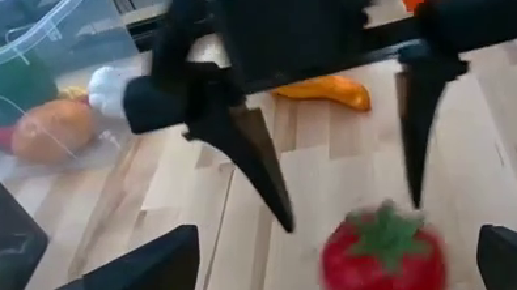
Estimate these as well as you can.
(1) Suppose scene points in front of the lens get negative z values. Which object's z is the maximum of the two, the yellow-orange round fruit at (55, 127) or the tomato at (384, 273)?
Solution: The tomato.
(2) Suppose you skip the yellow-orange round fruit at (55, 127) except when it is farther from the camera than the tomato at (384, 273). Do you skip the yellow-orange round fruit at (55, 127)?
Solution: No.
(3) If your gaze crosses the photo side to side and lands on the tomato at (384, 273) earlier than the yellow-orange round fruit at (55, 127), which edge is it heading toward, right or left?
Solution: Left.
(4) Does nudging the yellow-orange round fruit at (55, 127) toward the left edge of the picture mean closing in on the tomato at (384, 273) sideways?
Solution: No.
